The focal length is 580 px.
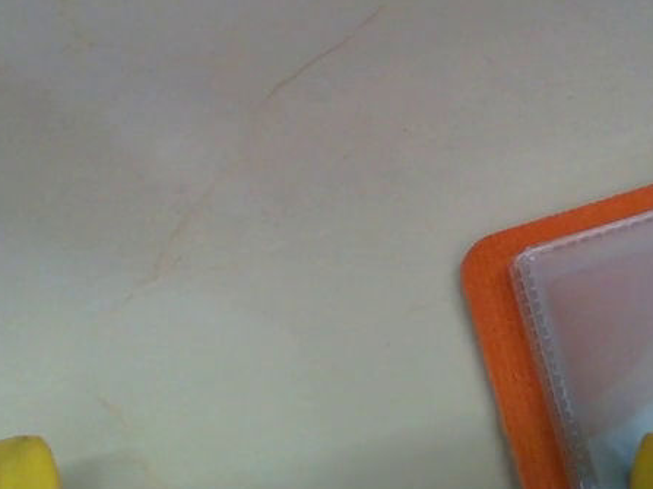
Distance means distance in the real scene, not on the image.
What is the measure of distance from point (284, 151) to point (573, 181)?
0.169 ft

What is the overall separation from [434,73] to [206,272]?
54 mm

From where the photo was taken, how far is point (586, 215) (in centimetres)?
10.1

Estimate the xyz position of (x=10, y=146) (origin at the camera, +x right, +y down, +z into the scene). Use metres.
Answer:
(-0.058, -0.018, 0.105)

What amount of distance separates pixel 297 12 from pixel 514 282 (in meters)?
0.06

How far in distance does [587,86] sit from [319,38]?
0.05 meters

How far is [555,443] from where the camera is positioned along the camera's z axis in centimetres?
10.1

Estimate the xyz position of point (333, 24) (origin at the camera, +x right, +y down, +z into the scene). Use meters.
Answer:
(0.001, -0.039, 0.103)

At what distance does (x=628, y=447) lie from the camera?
100 mm

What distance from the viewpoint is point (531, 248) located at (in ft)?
0.33

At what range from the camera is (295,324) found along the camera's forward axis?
4.07 inches

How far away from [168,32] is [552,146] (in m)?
0.07

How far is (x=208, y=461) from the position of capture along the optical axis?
0.10 meters

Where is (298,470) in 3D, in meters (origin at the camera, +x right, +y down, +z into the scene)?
(-0.005, 0.041, 0.104)

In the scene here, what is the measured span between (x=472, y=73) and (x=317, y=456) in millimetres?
74

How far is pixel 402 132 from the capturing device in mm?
102

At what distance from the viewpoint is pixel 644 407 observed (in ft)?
0.33

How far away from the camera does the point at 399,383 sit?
0.10 metres
